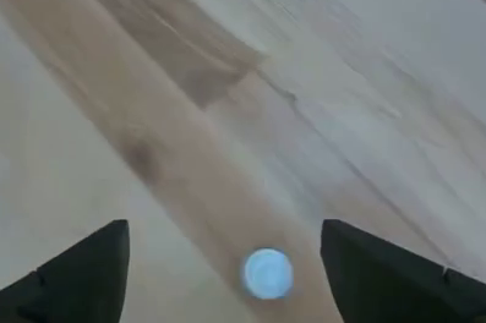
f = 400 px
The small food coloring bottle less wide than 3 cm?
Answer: Yes.
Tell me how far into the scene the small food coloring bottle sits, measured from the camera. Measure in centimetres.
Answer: 13.5
